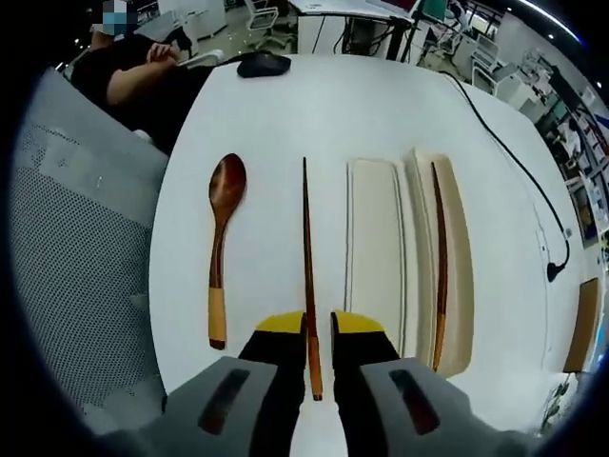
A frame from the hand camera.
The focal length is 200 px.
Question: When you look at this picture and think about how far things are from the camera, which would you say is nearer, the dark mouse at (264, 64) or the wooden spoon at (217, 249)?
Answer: the wooden spoon

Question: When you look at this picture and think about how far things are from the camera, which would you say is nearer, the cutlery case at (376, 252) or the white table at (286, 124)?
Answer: the cutlery case

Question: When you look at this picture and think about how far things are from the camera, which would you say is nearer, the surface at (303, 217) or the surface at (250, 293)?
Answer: the surface at (250, 293)

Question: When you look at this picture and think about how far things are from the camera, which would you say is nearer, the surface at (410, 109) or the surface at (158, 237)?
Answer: the surface at (158, 237)

